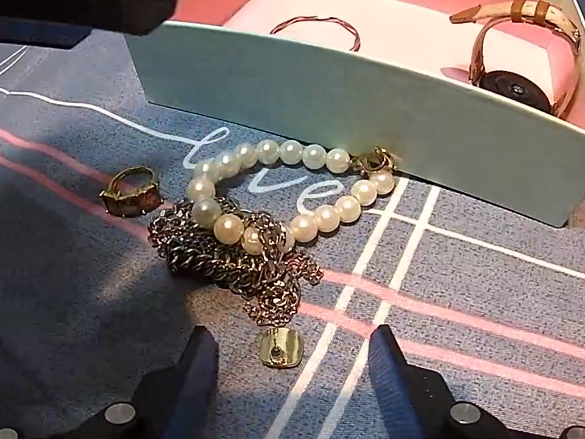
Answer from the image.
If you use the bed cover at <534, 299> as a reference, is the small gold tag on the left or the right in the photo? Left
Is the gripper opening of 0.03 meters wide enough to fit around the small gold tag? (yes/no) Yes
